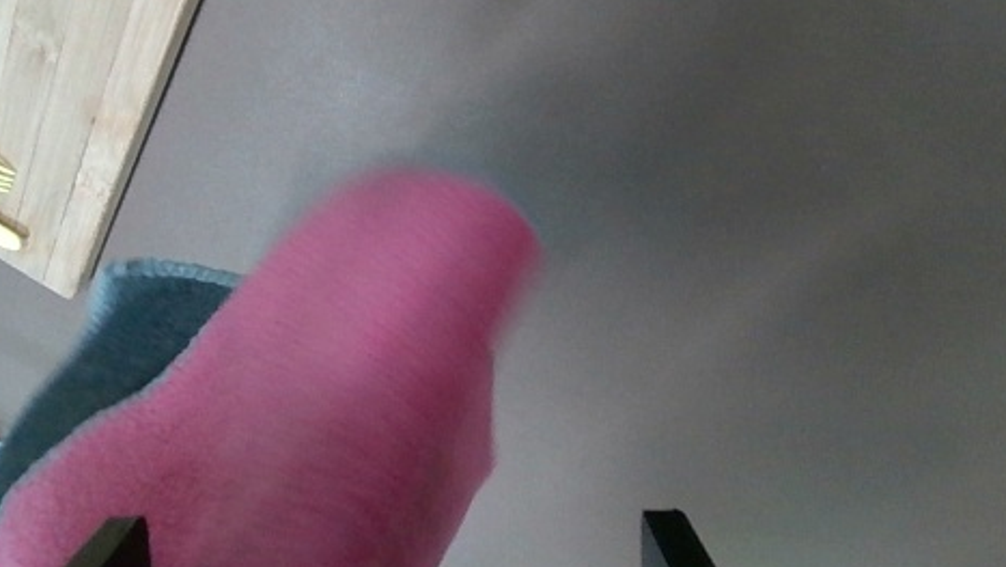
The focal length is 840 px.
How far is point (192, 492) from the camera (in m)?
0.16
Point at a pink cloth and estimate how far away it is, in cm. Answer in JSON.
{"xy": [304, 464], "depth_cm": 16.6}
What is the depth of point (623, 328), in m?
0.37
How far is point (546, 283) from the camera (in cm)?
36.5
